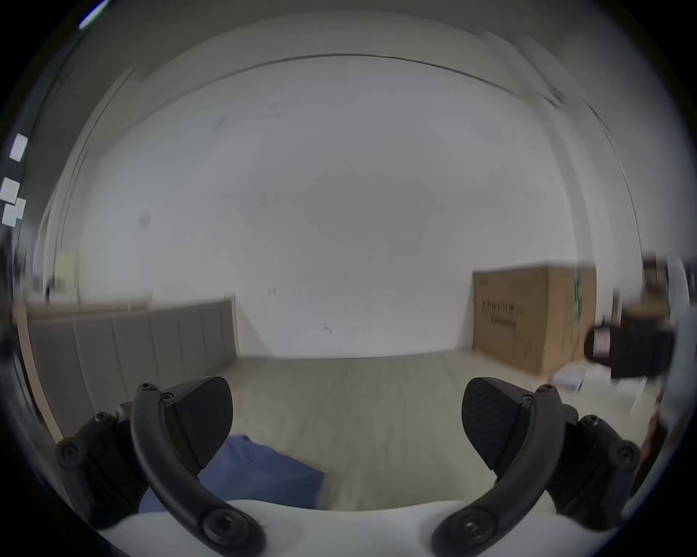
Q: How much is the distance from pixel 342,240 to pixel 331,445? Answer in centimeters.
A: 100.4 centimeters or so.
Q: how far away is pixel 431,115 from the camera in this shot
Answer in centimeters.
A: Looks like 118.2 centimeters.
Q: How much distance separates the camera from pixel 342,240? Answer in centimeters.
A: It's about 118.3 centimeters away.
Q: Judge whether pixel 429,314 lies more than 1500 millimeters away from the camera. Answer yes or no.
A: No
